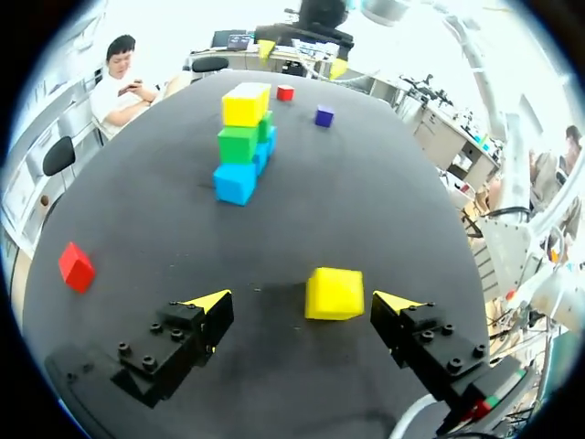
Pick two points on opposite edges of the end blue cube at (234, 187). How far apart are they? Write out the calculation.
Actual span ≈ 3.8 cm
Opposite edges: (234, 163), (235, 204)
Span in the image = √((235 - 234)² + (204 - 163)²) = 41 px
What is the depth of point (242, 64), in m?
1.865
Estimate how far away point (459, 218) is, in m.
0.257
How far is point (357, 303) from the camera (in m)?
0.115
